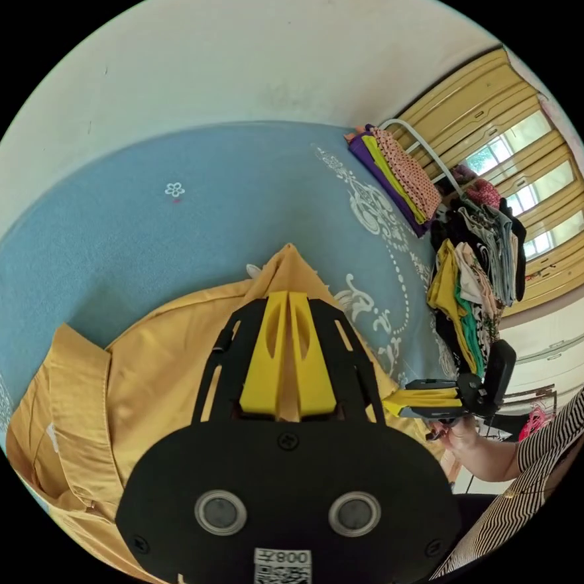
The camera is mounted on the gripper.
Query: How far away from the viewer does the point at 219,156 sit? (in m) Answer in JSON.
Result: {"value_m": 0.203}
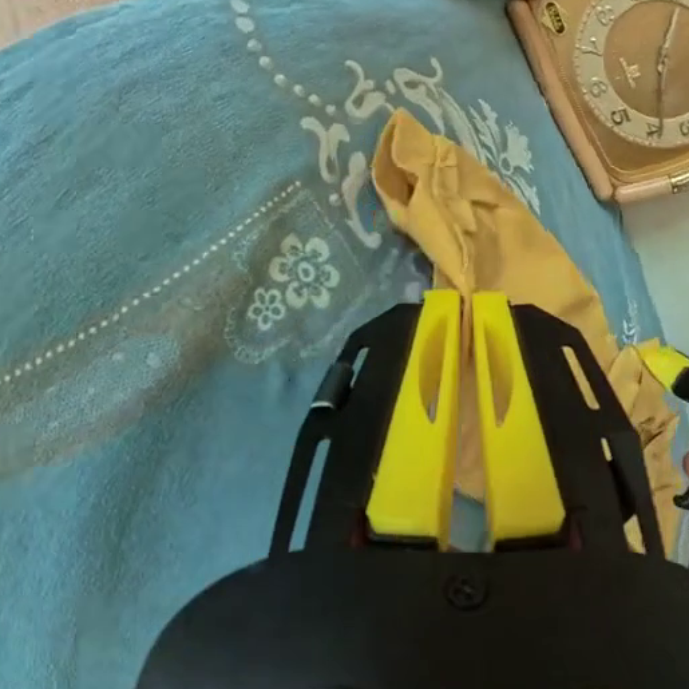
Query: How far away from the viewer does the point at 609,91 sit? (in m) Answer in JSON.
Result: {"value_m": 0.323}
